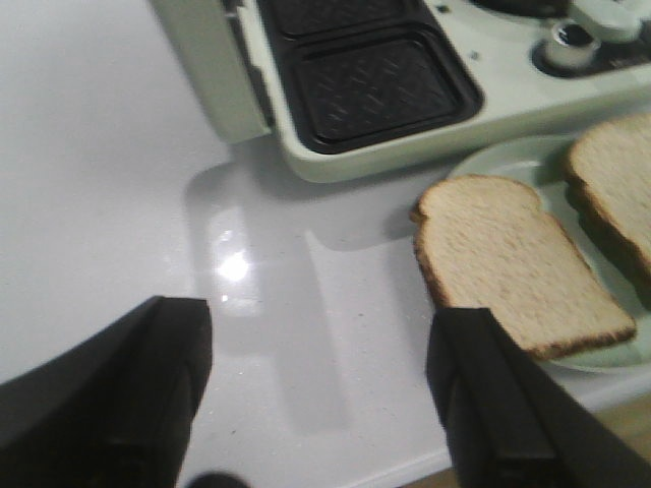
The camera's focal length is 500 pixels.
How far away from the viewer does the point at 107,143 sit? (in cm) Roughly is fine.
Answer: 43
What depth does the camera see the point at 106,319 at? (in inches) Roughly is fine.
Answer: 13
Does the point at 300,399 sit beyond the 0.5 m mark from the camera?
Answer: no
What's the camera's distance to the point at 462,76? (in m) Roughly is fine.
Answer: 0.37
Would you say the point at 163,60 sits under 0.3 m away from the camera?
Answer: no
